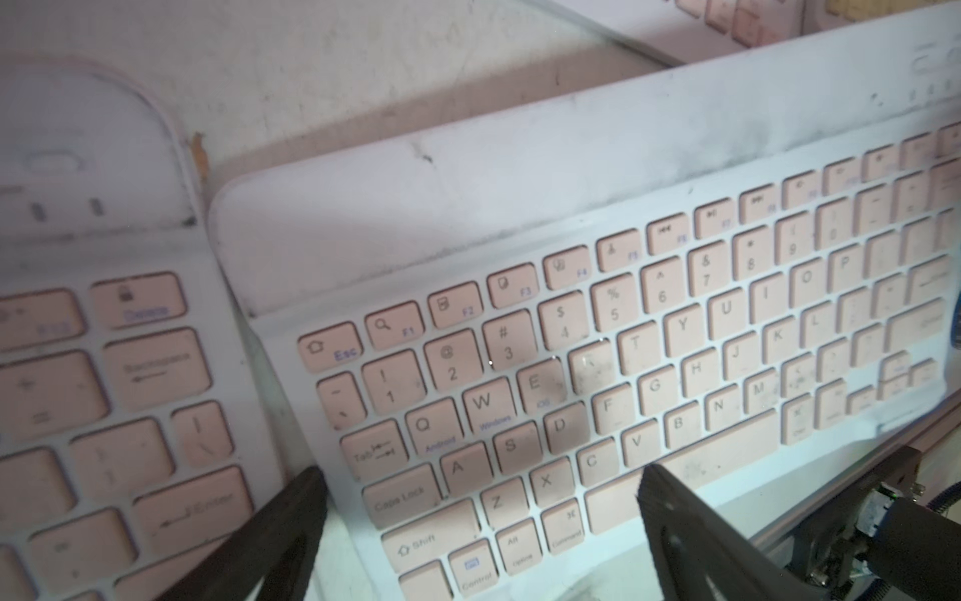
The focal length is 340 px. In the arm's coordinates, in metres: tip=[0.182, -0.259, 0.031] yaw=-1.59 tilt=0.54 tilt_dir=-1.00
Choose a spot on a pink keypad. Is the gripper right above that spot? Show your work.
Pink keypad: at (568, 319)
Going straight down, the gripper lands at: (472, 471)
Offset right in the picture ≈ 0.029 m
Offset up in the picture ≈ 0.043 m
Picture right, in the arm's axes = (cos(yaw), sin(yaw)) = (cos(-1.59), sin(-1.59)) = (-0.019, -1.000)
Picture up, in the arm's axes = (-sin(yaw), cos(yaw)) = (1.000, -0.019)
Move = offset right × picture right + offset up × picture up = 0.029 × (-0.019, -1.000) + 0.043 × (1.000, -0.019) = (0.042, -0.030) m
Goal = tip + move = (0.182, -0.259) + (0.042, -0.030) = (0.224, -0.289) m
Length of the move = √(0.042² + (-0.030)²) = 0.052 m
Lined up (within 0.02 m)? 0.052 ≥ 0.02, so no
